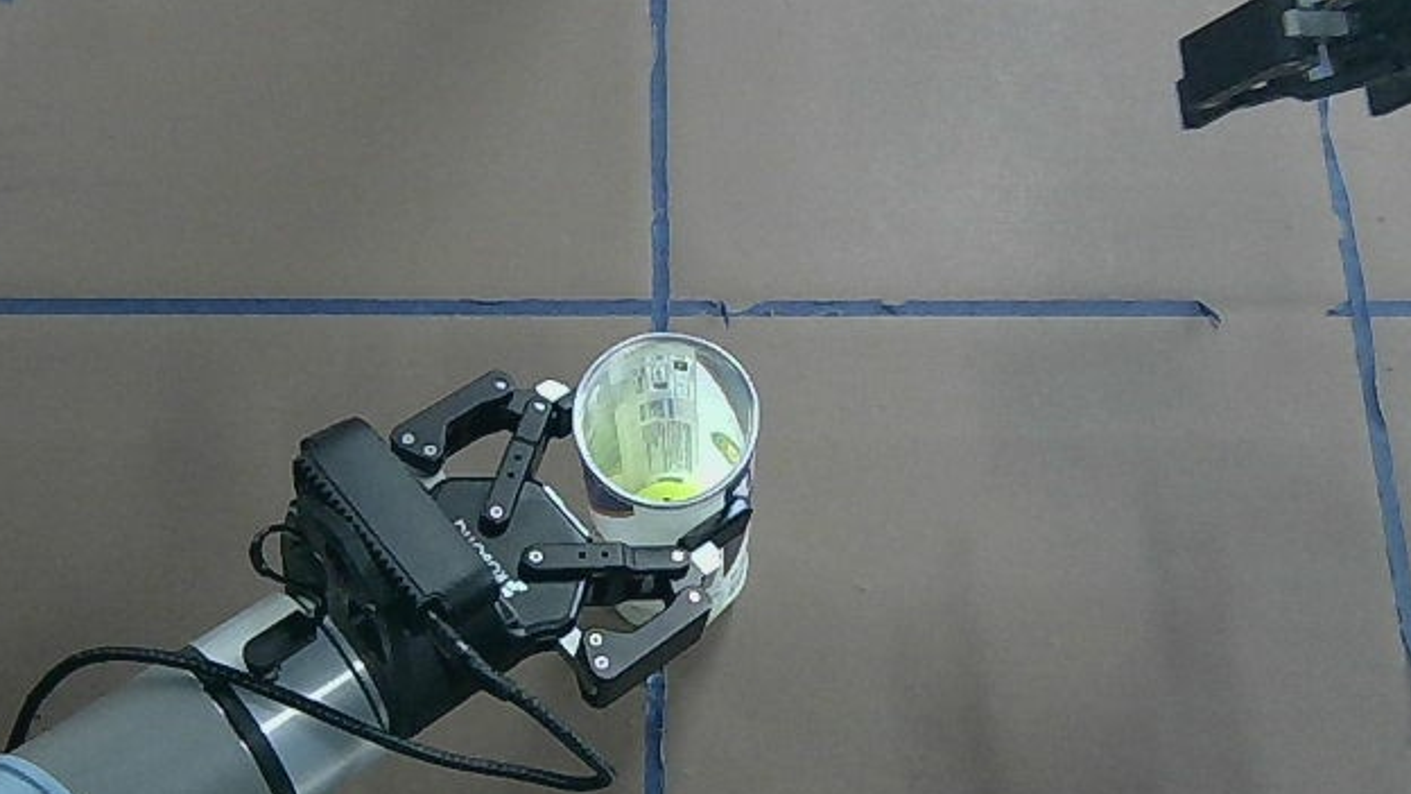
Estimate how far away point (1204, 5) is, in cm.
97.5
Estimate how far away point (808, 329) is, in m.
0.89
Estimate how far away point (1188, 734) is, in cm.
81.4
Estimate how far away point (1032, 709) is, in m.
0.82
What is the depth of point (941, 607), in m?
0.83
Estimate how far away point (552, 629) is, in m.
0.62
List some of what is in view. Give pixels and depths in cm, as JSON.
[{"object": "clear plastic tennis ball can", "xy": [665, 410], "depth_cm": 71.4}]
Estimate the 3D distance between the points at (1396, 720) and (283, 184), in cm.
68.2
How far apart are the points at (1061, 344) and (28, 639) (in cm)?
58.2
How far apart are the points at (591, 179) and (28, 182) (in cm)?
32.9
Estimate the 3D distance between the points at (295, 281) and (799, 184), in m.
0.30
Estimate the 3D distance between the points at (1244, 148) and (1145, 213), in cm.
7.7
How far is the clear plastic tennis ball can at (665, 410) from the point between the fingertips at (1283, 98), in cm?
30.2
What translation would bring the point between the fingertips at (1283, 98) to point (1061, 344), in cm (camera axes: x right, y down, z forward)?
-4.9, 8.8, 20.5
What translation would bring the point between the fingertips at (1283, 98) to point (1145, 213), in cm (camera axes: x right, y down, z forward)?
0.7, 0.8, 23.6
